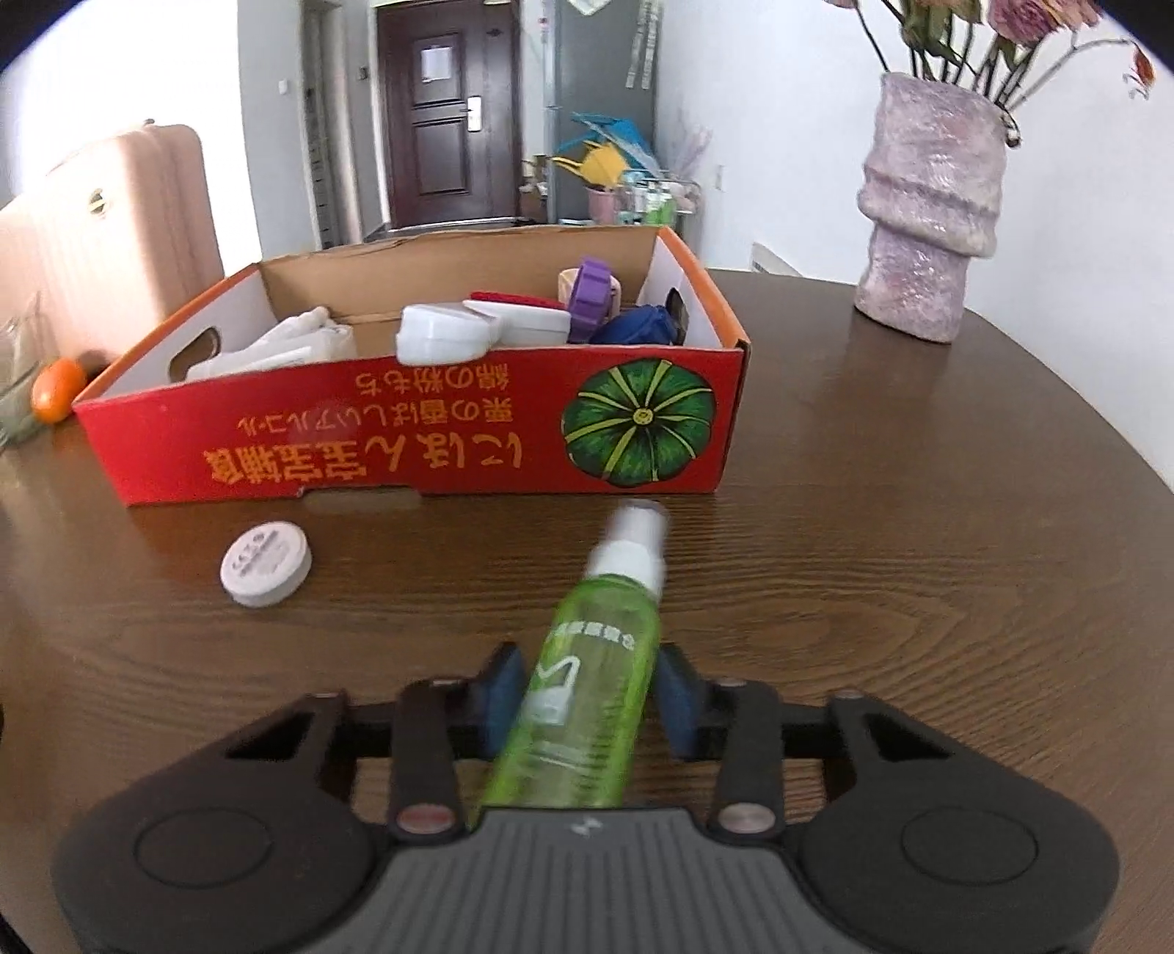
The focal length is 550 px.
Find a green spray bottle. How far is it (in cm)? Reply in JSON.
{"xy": [588, 676], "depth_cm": 12.3}
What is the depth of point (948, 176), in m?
0.30
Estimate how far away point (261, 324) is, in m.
0.36
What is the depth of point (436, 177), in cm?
369.3
